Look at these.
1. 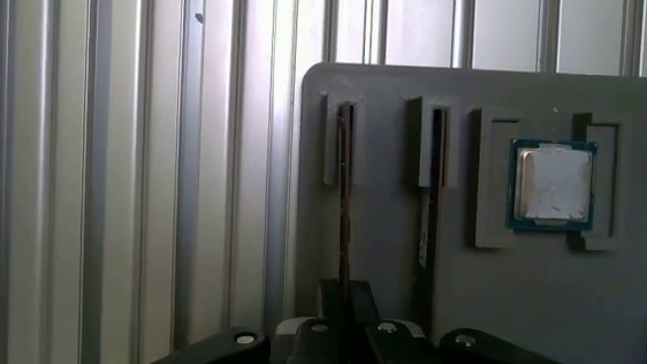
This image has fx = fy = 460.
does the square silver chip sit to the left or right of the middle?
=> right
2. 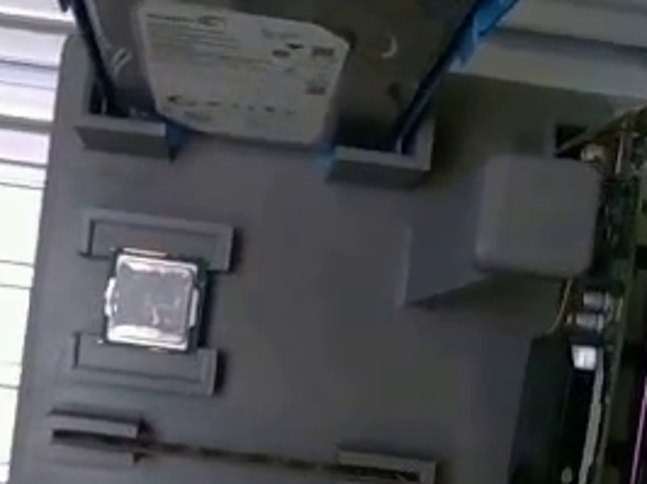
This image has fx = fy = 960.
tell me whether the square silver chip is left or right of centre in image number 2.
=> left
